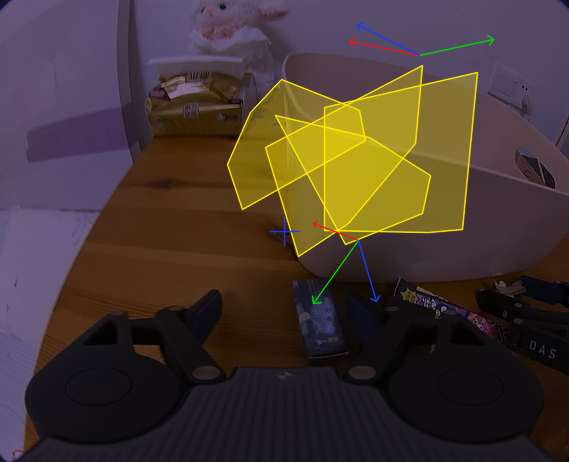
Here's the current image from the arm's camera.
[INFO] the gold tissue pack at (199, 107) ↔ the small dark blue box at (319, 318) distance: 28.4 cm.
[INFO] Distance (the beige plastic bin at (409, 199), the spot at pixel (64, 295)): 25.9 cm.
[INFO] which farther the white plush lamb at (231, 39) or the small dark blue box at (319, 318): The white plush lamb.
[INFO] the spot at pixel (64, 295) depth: 16.4 cm.
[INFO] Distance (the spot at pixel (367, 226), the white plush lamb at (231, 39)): 35.0 cm.
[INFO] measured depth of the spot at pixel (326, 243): 15.2 cm.
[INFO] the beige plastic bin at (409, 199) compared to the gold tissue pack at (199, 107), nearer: The beige plastic bin.
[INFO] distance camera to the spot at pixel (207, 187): 25.8 cm.
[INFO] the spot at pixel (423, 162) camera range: 9.4 cm.
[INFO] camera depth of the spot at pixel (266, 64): 37.8 cm.
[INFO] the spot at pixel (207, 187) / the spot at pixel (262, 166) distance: 6.5 cm.
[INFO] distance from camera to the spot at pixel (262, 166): 28.5 cm.
